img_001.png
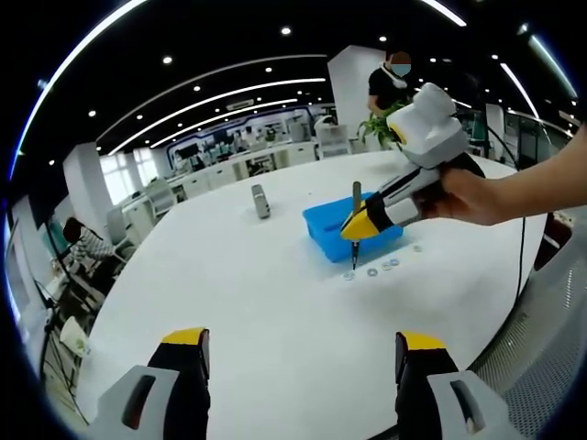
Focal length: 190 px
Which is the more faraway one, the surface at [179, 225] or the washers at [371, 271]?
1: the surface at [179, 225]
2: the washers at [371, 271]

1

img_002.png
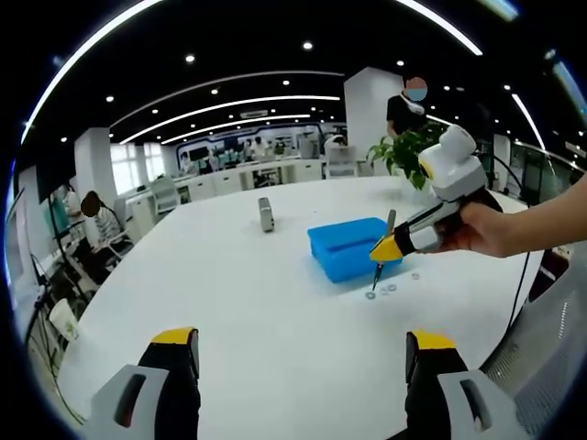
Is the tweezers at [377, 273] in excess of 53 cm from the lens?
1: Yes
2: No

2

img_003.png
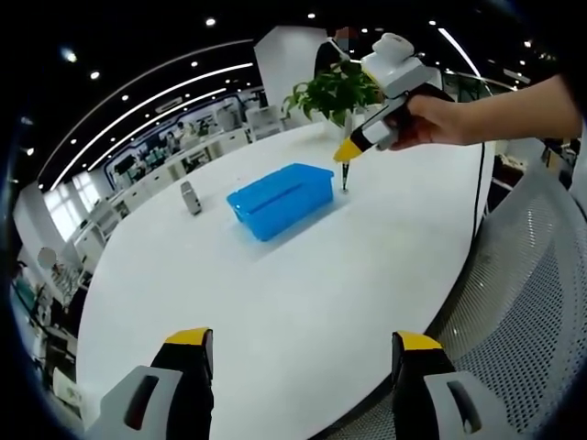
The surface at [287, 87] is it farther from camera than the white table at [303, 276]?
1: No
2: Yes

2

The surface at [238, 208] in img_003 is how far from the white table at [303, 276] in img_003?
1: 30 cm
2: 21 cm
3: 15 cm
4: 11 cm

3

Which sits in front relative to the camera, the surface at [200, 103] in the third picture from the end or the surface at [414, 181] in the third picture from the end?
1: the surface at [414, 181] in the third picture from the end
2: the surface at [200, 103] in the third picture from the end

1

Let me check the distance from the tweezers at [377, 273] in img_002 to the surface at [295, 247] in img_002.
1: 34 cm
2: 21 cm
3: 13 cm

2

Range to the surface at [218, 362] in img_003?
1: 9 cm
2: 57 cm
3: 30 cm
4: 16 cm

4

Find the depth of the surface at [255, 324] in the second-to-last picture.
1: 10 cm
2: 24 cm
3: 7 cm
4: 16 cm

2

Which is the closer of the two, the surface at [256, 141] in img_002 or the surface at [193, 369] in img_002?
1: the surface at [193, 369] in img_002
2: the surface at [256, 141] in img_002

1

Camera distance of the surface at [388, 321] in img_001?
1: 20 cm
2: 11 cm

1

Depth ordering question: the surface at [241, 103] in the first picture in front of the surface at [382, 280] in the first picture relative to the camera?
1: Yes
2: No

2

